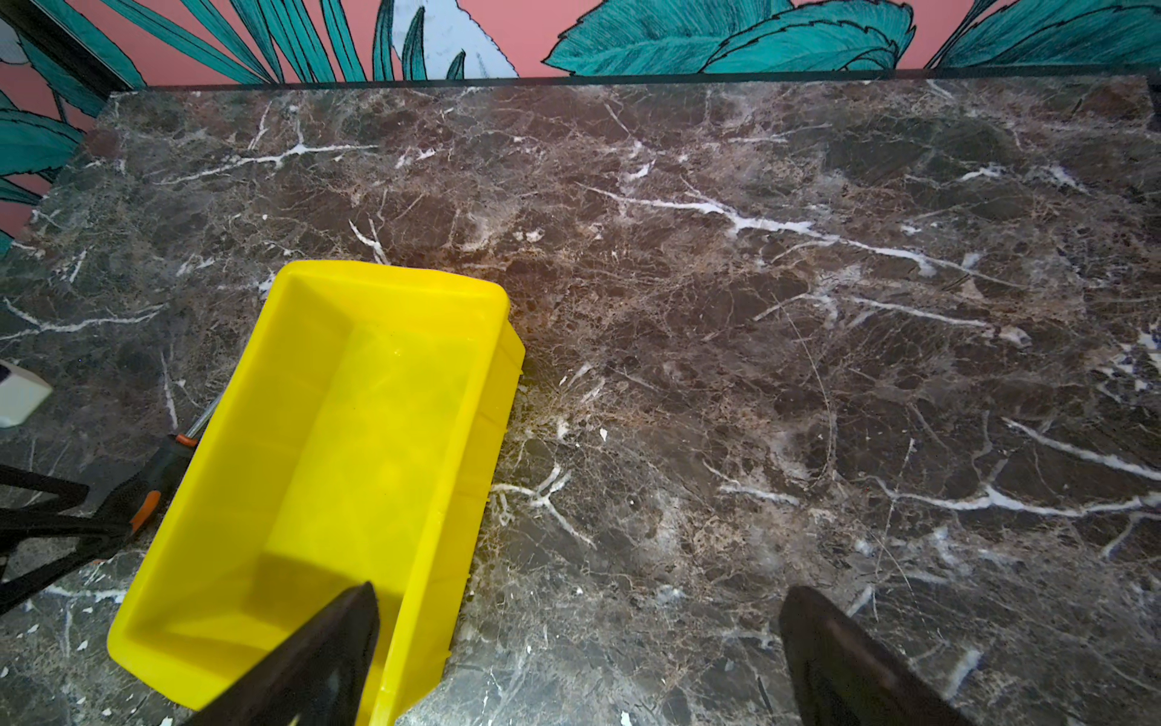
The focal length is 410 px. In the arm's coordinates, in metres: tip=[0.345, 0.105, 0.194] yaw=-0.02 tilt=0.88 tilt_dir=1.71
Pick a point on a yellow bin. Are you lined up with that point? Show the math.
Yellow bin: pixel (336, 485)
Where the gripper would land if it went straight down: (623, 573)
Offset right in the picture ≈ -0.209 m
Offset up in the picture ≈ 0.055 m
Picture right, in the arm's axes = (cos(yaw), sin(yaw)) = (cos(-0.02), sin(-0.02)) = (1.000, -0.020)
Picture up, in the arm's axes = (-sin(yaw), cos(yaw)) = (0.020, 1.000)
Move = offset right × picture right + offset up × picture up = -0.209 × (1.000, -0.020) + 0.055 × (0.020, 1.000) = (-0.208, 0.059) m
Target = tip + move = (0.345, 0.105) + (-0.208, 0.059) = (0.137, 0.164) m
Distance to move = √((-0.208)² + 0.059²) = 0.216 m
Lined up (within 0.02 m)? 0.216 ≥ 0.02, so no
